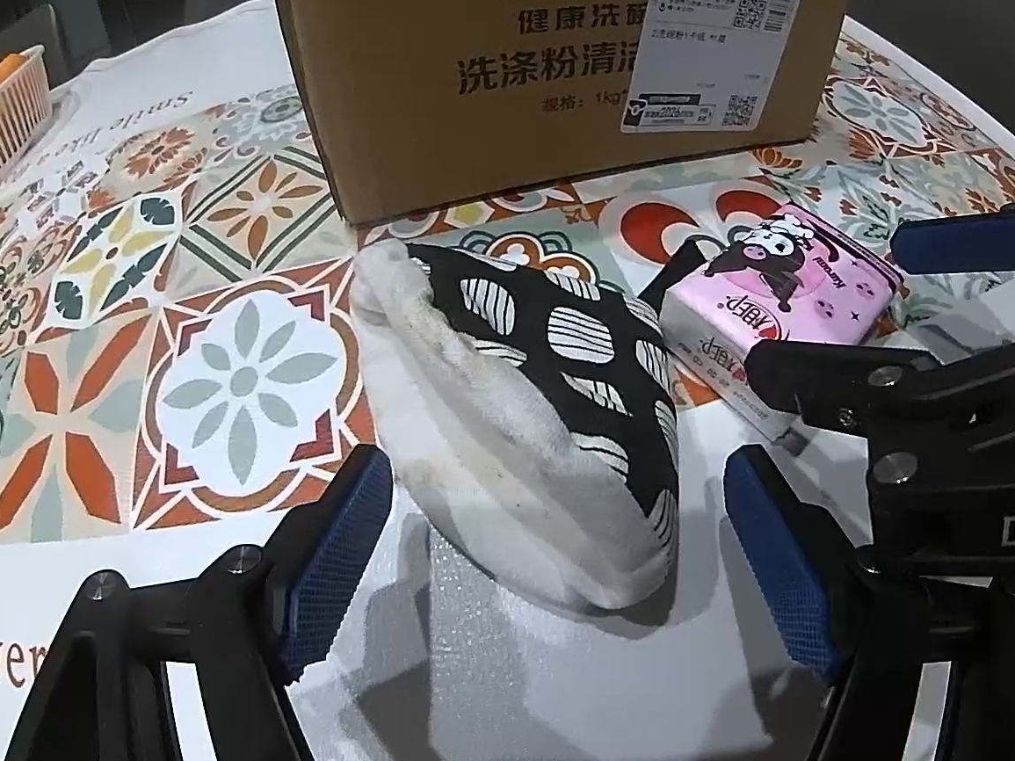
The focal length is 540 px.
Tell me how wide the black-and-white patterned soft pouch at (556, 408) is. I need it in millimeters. about 75 millimeters
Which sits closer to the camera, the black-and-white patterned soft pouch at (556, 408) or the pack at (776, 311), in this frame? the black-and-white patterned soft pouch
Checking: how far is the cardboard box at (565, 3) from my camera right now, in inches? about 6.3 inches
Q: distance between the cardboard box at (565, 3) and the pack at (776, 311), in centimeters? about 11.9 centimeters
